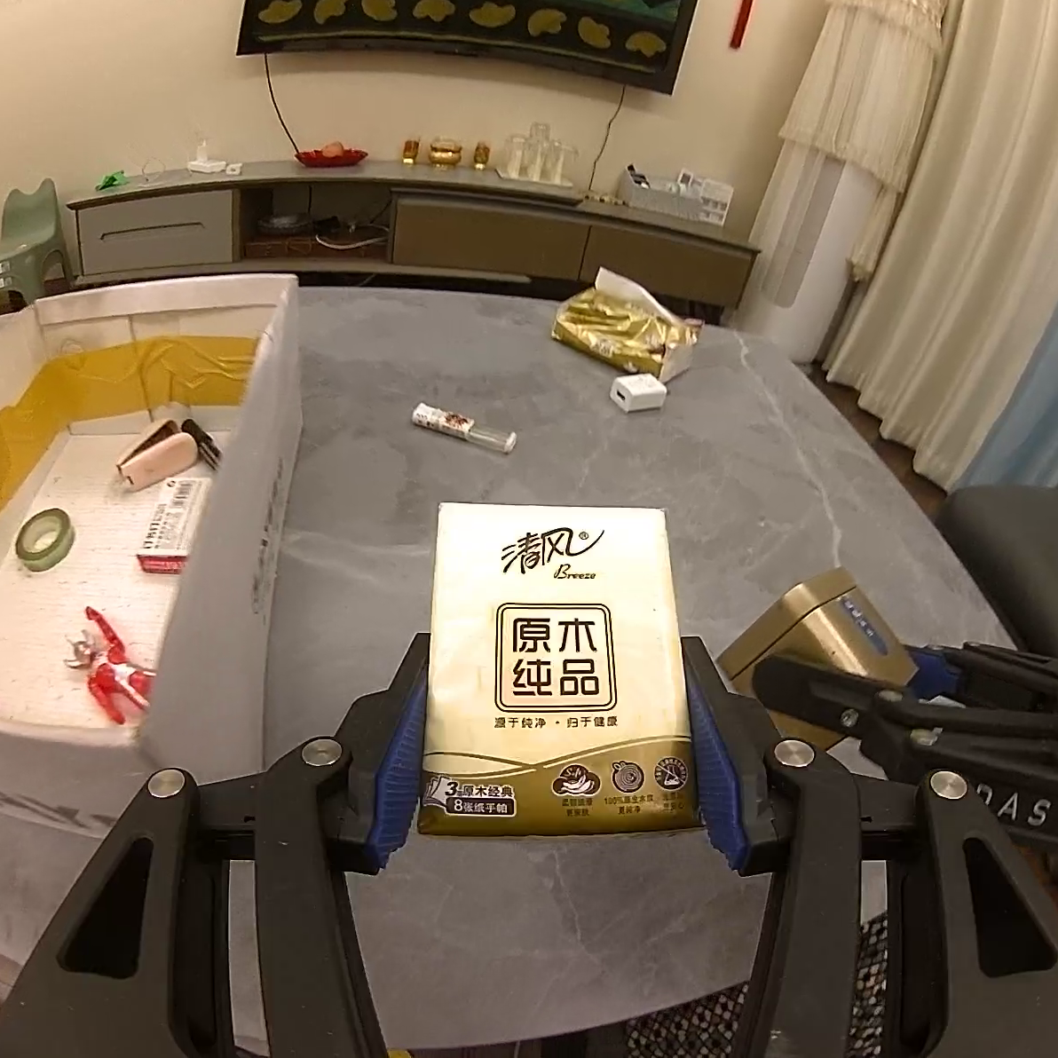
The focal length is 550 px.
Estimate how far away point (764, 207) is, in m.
1.633
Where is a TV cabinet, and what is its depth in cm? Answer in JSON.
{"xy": [416, 225], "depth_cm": 137.2}
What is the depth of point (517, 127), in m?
1.510
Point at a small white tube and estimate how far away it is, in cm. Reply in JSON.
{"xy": [465, 426], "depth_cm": 40.3}
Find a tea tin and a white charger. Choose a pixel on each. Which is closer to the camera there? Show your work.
Tea tin: at (825, 624), depth ≈ 15.3 cm
White charger: at (638, 393), depth ≈ 47.7 cm
Compare the depths: 15.3 < 47.7
Closer to the camera: tea tin
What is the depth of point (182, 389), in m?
0.322
